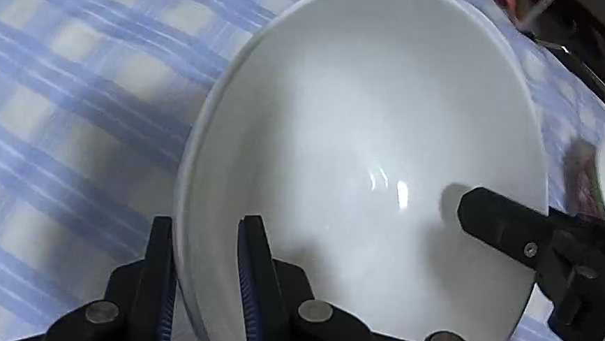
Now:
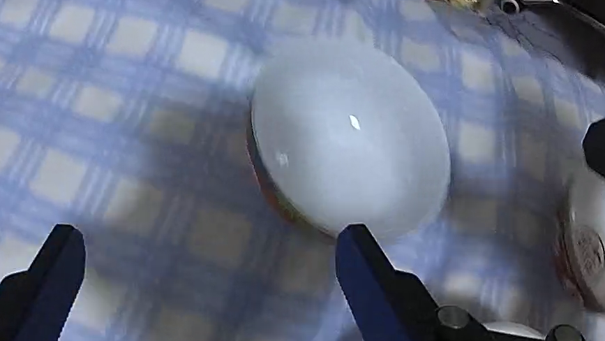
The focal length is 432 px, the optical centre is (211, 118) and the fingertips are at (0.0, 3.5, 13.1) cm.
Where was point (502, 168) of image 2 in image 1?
[547, 139]
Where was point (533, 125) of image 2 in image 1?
[567, 114]
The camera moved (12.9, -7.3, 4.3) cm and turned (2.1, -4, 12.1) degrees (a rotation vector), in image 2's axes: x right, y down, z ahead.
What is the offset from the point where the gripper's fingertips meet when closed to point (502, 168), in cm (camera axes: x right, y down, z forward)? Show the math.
Match in image 1: (547, 139)
Lens distortion: too large to triangulate
Depth by eye: about 23.6 cm
Right of the camera: about 19.1 cm
Down from the camera: about 3.3 cm
Offset = (right, down, depth) - fingertips = (19.1, 3.3, 23.6) - (0.0, 3.5, 13.1) = (19.1, -0.2, 10.5) cm
Between the fingers? no
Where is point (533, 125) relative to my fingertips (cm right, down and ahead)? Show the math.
Match in image 1: (567, 114)
Lens distortion: too large to triangulate
Depth by eye: about 24.9 cm
Right of the camera: about 23.3 cm
Down from the camera: about 0.5 cm
Offset = (right, down, depth) - fingertips = (23.3, 0.5, 24.9) - (0.0, 3.5, 13.1) = (23.3, -3.0, 11.8) cm
Between the fingers? no
